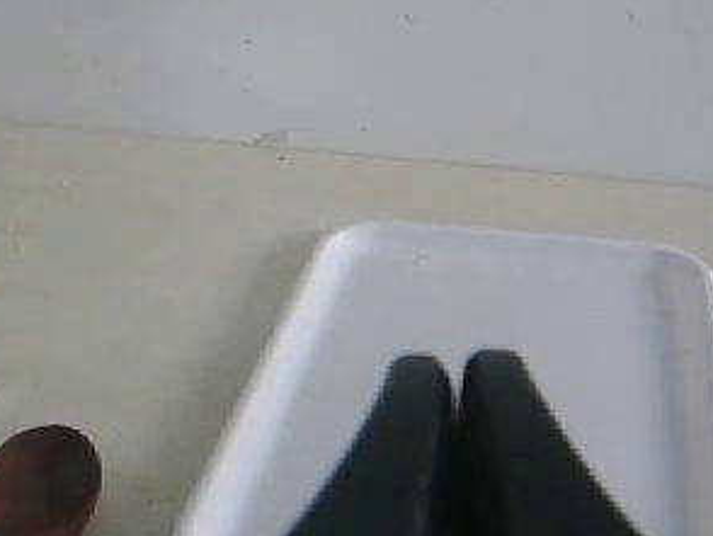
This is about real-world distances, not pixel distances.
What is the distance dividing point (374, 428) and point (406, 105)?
603 mm

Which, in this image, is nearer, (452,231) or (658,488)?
(658,488)

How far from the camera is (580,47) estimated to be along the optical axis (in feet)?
2.12

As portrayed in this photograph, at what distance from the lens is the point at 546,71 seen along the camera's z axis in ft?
2.17

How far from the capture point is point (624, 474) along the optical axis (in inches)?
18.22

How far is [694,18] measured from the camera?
62.2 cm

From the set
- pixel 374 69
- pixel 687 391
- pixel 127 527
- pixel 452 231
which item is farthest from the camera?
pixel 374 69

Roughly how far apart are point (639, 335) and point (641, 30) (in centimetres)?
18.4

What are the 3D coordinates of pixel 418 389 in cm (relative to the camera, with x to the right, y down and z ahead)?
(0.6, 1.1, 10.8)

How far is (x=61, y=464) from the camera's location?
458mm

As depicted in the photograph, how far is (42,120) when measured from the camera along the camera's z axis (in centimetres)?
75.9

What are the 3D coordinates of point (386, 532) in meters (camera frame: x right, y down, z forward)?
(0.002, 0.018, 0.086)

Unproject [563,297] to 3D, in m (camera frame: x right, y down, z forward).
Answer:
(0.100, 0.014, 0.574)

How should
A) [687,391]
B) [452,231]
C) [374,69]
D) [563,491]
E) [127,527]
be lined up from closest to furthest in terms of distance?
[563,491] → [127,527] → [687,391] → [452,231] → [374,69]

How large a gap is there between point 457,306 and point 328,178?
0.16 metres

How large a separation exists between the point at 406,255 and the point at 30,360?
7.23 inches

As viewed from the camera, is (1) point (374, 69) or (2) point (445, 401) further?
(1) point (374, 69)

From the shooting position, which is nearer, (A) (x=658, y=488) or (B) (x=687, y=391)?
(A) (x=658, y=488)

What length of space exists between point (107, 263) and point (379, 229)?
135 millimetres

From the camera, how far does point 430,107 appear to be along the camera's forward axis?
27.20 inches

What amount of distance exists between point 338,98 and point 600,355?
250mm

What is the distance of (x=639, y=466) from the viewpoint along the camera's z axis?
1.527 feet

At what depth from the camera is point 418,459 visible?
9.6 cm
